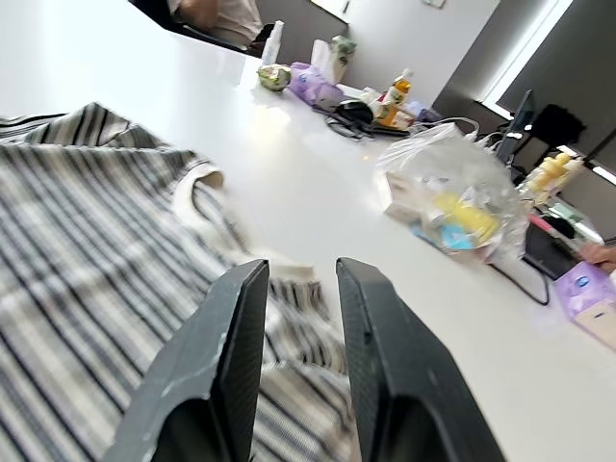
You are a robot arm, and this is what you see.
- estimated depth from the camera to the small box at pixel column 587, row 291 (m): 0.48
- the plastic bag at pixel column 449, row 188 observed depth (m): 0.48
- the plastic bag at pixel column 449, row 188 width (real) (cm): 17
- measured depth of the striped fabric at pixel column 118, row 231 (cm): 21
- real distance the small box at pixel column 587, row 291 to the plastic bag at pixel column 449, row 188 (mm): 286
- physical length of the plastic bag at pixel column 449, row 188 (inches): 11
